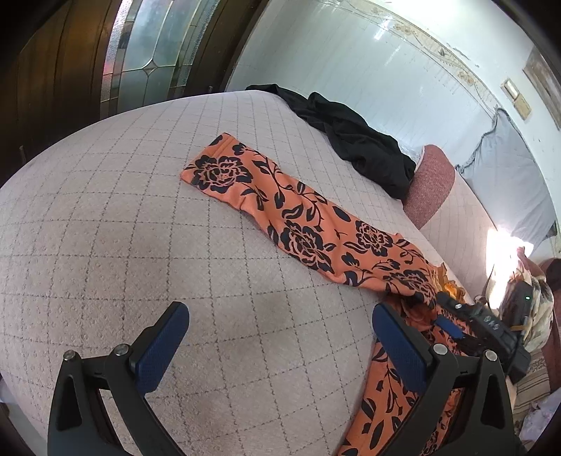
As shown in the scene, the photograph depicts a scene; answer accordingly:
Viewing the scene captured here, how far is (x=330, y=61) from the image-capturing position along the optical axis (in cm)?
63.2

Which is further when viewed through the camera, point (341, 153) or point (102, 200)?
point (341, 153)

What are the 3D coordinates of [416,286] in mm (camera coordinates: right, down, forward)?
(154, 51, 206)

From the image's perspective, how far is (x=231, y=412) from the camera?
0.114m

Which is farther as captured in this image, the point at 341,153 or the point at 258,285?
the point at 341,153

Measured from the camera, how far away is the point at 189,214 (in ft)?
0.650

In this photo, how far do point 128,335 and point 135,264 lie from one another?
5.7 cm

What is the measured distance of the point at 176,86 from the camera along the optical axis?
595 mm

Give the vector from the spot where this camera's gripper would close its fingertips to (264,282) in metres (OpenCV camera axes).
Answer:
(-0.014, 0.003, 0.064)

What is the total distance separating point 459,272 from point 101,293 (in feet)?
2.766

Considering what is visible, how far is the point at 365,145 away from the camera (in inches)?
17.35

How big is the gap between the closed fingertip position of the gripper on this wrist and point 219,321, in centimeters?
5.8

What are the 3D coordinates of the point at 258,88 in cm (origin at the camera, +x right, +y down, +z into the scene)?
(-6.4, -46.2, 53.6)

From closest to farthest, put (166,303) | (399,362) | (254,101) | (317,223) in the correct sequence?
(399,362) < (166,303) < (317,223) < (254,101)

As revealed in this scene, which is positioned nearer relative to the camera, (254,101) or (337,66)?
(254,101)

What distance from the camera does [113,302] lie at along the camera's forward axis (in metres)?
0.119

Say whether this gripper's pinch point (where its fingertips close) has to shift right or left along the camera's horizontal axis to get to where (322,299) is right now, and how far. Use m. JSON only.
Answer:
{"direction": "right", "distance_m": 0.043}

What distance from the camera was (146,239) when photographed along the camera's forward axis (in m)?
0.160

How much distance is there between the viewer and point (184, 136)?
0.874 ft

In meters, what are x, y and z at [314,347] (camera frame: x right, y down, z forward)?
(0.031, 0.095, 0.177)

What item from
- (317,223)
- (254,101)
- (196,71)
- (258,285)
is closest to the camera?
(258,285)

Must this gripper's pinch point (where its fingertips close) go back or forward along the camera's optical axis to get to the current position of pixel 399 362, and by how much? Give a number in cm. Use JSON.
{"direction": "back", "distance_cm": 5.7}

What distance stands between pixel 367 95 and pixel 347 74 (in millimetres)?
120

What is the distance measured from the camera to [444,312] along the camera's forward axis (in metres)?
0.213

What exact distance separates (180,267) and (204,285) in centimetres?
2.5

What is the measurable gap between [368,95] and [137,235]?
2.900 ft

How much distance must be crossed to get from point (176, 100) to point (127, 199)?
1.009 ft
